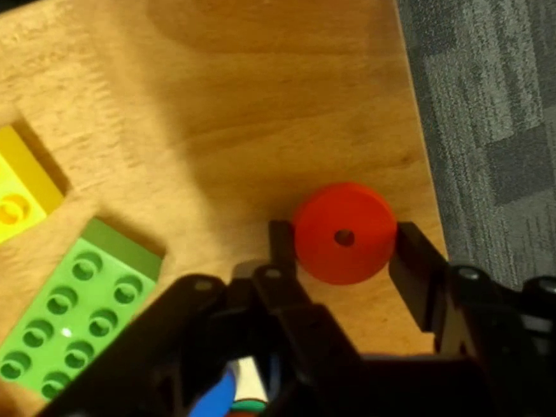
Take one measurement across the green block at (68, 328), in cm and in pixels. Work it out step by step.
Physical size ≈ 6.6 cm
Edge pixels: (25, 388), (132, 241)
Apparent size = √((132 − 25)² + (388 − 241)²) = 182 px
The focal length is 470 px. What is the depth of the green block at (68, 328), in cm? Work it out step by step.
Depth = focal length × physical size ÷ apparent size = 470 × 6.6 ÷ 182 = 17.0 cm
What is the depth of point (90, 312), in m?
0.164
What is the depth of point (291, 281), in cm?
12.3
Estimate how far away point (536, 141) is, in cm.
113.4
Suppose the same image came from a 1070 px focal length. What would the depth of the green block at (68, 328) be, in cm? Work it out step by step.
Depth = focal length × physical size ÷ apparent size = 1070 × 6.6 ÷ 182 = 38.8 cm
